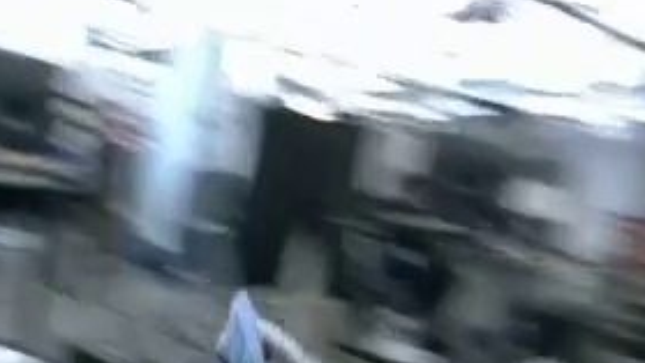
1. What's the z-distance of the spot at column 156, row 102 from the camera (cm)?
about 449.9cm
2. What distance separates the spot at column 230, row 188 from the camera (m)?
about 4.629m
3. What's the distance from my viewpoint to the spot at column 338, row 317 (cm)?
about 477.1cm
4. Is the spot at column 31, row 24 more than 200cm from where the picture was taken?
yes
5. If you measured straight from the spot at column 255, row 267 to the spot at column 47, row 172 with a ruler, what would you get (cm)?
about 181.3cm
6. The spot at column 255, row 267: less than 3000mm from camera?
no
